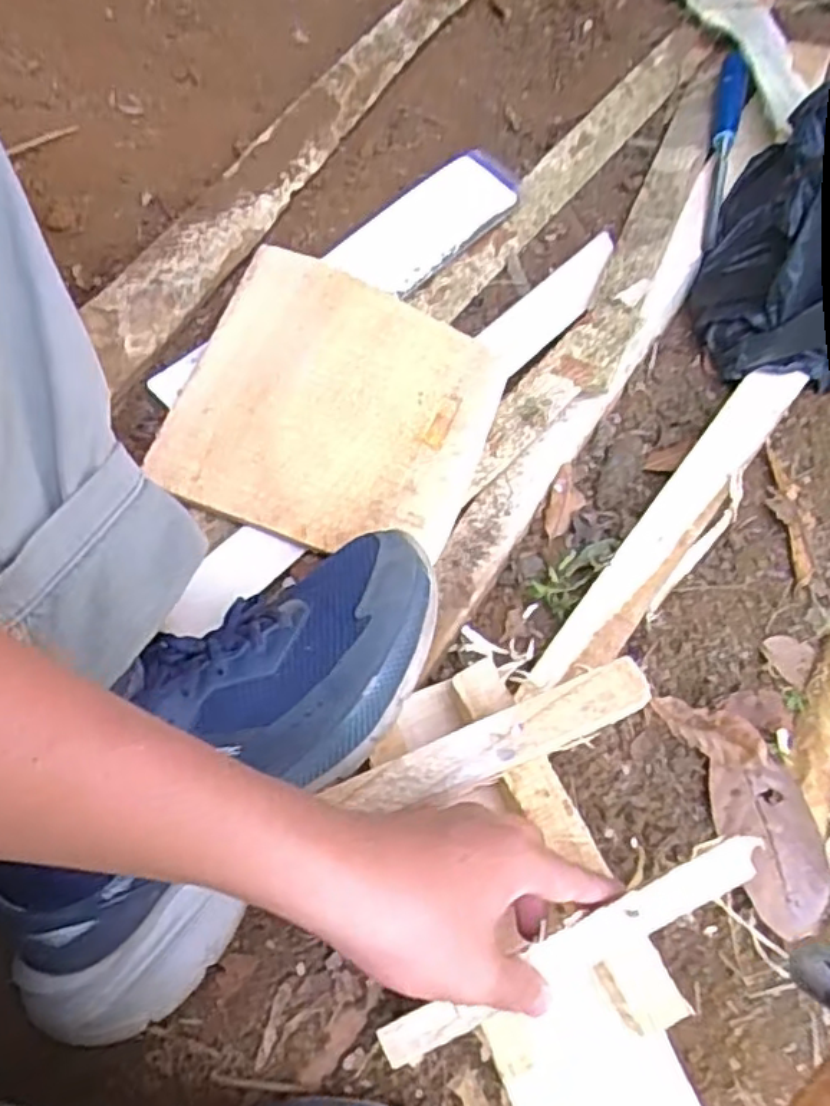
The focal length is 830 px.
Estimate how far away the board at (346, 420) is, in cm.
55.9
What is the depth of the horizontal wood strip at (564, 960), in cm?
38.6
